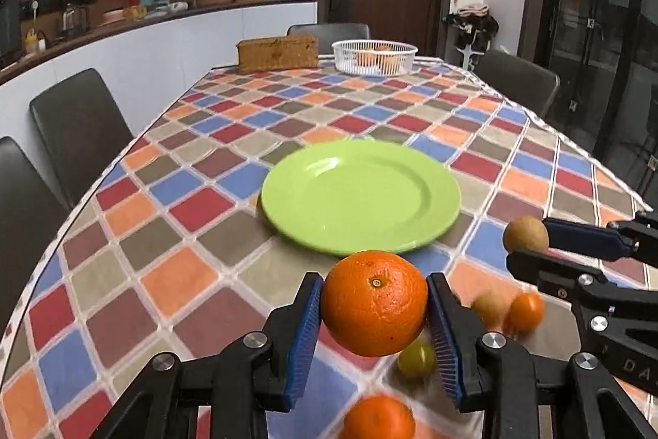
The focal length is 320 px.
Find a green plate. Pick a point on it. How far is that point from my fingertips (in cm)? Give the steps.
Where the fingertips would meet: at (373, 283), depth ≈ 13.1 cm
Green plate: at (344, 197), depth ≈ 36.1 cm
Ahead = object depth - fingertip depth = 36.1 - 13.1 = 23.0 cm
Right of the fingertips ≈ -3.3 cm
Down from the fingertips ≈ -3.8 cm
Straight-line distance = sqrt(ahead^2 + right^2 + down^2) = sqrt(23.0^2 + (-3.3)^2 + (-3.8)^2) = 23.5 cm
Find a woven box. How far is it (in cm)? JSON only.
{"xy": [289, 52], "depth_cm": 88.4}
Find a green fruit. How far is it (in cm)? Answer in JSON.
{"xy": [416, 363], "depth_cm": 18.5}
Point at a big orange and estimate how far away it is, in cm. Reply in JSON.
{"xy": [372, 302], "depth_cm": 9.8}
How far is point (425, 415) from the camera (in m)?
0.172
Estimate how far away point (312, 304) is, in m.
0.098
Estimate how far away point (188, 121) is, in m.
0.565
